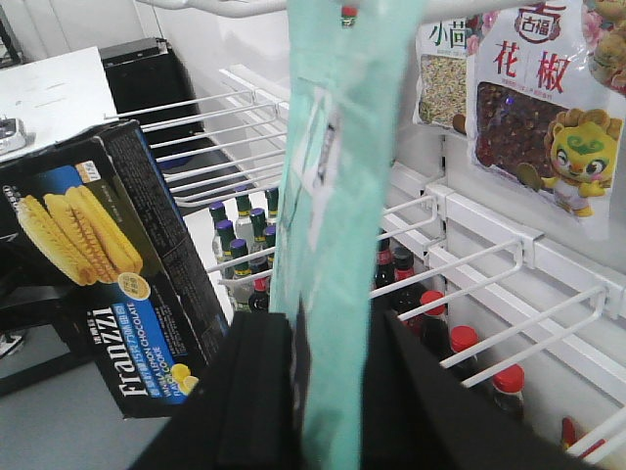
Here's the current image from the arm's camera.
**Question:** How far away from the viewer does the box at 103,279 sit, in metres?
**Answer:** 0.292 m

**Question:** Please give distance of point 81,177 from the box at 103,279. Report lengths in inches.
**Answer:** 2.6 in

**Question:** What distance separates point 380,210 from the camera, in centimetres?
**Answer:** 7.8 cm

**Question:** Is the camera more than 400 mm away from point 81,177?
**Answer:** No

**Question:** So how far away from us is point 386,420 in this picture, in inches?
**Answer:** 3.2 in

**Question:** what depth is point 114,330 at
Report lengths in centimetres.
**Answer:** 30.9 cm

